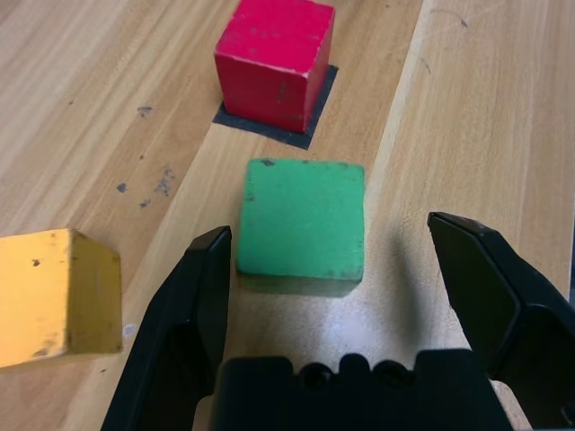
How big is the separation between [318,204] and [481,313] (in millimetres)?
57

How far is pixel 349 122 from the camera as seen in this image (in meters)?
0.175

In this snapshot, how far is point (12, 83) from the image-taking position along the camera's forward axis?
0.596 feet

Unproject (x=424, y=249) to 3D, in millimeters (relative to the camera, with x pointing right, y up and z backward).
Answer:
(59, -14, -152)

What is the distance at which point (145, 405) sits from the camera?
64 millimetres

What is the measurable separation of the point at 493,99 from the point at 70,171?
212 mm

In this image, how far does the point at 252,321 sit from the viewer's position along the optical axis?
142 mm

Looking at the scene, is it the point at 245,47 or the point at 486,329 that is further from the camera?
the point at 245,47

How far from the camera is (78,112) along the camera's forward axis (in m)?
0.176

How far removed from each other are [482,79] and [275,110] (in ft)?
0.370

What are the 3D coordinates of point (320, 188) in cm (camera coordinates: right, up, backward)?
(1.1, 1.0, -12.0)

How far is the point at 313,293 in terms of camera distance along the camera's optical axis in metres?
0.138

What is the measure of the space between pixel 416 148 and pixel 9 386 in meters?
0.197

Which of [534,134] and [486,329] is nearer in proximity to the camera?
[486,329]

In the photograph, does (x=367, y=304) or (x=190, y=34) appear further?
(x=190, y=34)

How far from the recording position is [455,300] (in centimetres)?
10.9

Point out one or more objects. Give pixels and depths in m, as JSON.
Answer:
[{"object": "red block", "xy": [275, 61], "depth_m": 0.139}, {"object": "green block", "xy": [304, 216], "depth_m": 0.117}, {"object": "yellow block", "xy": [56, 294], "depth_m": 0.107}]

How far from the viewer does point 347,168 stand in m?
0.122
